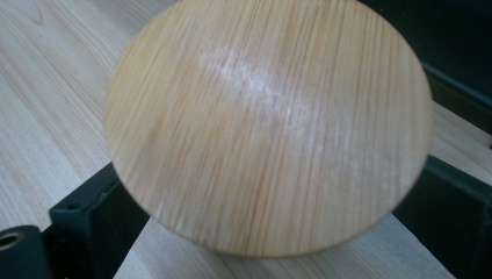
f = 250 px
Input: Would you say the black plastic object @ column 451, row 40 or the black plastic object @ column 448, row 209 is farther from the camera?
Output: The black plastic object @ column 451, row 40, I'd say.
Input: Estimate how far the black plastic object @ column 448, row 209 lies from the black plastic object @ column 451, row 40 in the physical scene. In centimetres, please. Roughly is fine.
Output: Around 12 centimeters.
